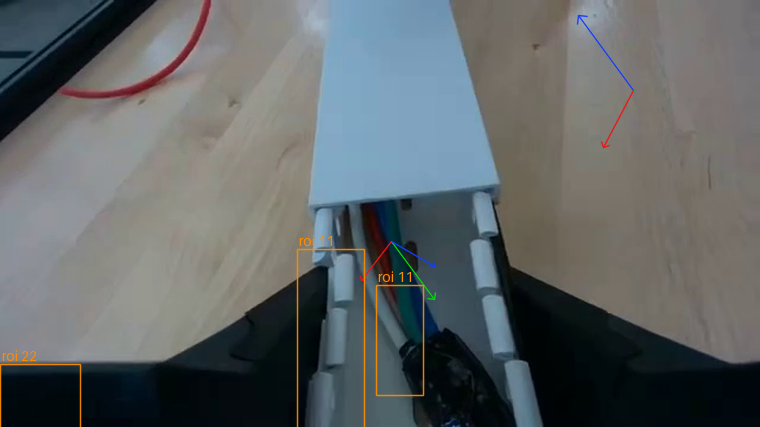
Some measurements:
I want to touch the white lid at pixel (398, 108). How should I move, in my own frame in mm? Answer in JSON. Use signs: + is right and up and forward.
{"right_mm": -5, "up_mm": 46, "forward_mm": 35}
